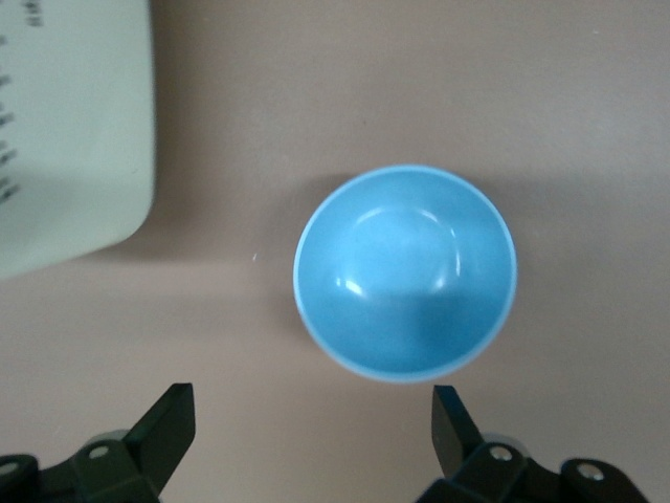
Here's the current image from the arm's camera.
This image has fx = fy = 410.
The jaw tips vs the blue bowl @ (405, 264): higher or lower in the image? In the image, the jaw tips appear lower than the blue bowl @ (405, 264).
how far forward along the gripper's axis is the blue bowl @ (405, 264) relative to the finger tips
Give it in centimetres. I'd say 10.9 cm.
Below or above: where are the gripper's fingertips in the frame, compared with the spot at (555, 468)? In the frame, the gripper's fingertips are above the spot at (555, 468).
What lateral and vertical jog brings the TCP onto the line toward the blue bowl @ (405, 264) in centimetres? Slide 5.5 cm to the right and 4.7 cm up.
